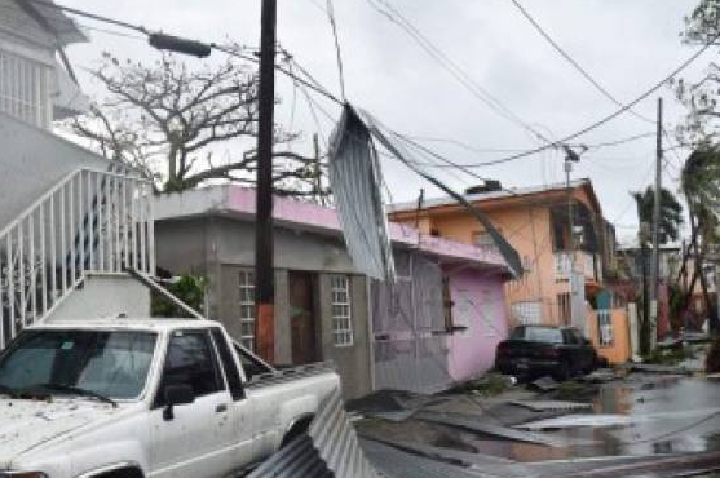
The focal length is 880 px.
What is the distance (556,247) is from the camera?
99.3ft

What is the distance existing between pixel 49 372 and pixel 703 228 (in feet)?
110

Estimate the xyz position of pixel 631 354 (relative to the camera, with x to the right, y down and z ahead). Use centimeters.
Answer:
(1005, 436, 3406)

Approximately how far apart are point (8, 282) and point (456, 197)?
5.20 meters

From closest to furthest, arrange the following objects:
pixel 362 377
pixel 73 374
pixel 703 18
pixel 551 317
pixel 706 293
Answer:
pixel 73 374
pixel 362 377
pixel 703 18
pixel 551 317
pixel 706 293

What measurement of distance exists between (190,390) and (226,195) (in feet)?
20.8

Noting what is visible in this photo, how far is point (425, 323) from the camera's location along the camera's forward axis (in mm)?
20535

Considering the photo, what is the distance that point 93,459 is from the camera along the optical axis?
4.93 metres

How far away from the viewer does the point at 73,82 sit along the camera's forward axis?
1286 cm

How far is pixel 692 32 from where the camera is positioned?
988 inches

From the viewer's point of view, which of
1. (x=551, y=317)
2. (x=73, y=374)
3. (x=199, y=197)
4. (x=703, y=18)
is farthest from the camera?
(x=551, y=317)

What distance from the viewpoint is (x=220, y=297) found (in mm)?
12469

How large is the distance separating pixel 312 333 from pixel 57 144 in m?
7.38

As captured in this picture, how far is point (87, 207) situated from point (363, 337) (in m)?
8.45

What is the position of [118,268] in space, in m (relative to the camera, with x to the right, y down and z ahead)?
(-2.82, 0.34, 9.96)

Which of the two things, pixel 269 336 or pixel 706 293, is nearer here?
pixel 269 336

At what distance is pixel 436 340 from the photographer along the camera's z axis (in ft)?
69.1

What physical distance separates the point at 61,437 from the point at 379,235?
574 centimetres

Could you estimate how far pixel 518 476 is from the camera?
9.44 meters

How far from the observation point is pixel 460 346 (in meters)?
23.0

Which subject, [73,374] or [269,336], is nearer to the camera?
[73,374]

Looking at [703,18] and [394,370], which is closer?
[394,370]

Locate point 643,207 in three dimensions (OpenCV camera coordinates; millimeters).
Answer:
(13350, -1469, 43712)
